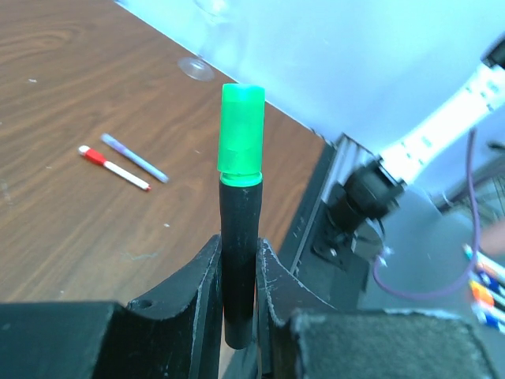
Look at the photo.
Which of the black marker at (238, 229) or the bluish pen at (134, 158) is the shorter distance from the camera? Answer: The closer one is the black marker.
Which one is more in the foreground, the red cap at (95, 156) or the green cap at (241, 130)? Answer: That would be the green cap.
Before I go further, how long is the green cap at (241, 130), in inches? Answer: Roughly 1.4 inches at its longest.
